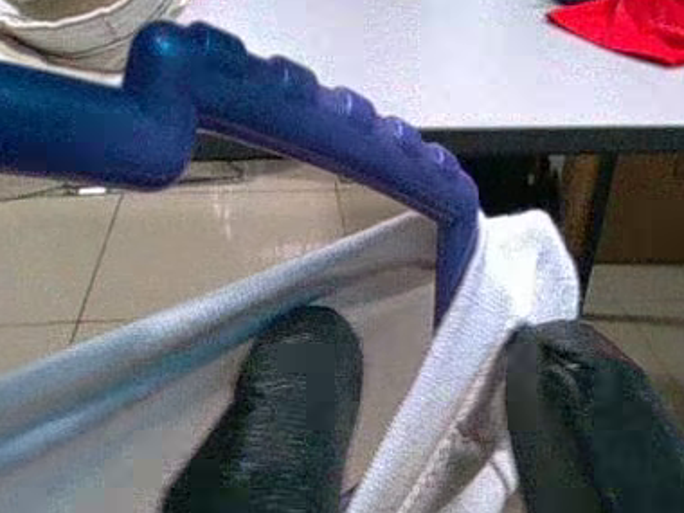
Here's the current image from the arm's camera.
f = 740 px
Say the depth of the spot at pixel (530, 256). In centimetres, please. I'd say 11.2cm.
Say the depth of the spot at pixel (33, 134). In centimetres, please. I'd say 6.5cm.
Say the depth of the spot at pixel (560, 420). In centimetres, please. I'd say 7.4cm.
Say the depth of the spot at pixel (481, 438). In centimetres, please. I'd say 10.1cm.
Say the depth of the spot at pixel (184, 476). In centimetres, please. I'd say 6.6cm.
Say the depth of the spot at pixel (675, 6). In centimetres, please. I'd say 62.6cm.
